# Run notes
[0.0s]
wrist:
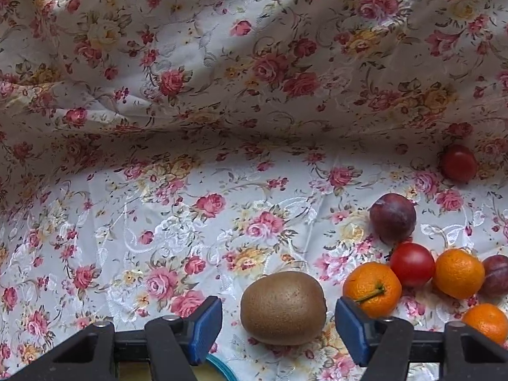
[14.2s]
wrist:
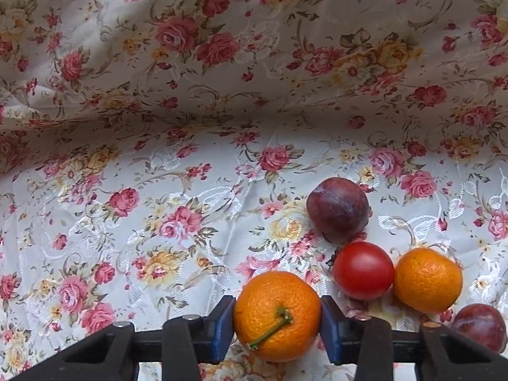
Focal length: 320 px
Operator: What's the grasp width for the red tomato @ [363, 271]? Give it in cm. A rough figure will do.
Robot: 4 centimetres
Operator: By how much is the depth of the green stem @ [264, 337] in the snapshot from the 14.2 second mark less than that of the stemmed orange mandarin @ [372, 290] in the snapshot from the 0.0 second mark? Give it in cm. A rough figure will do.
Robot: 9 centimetres
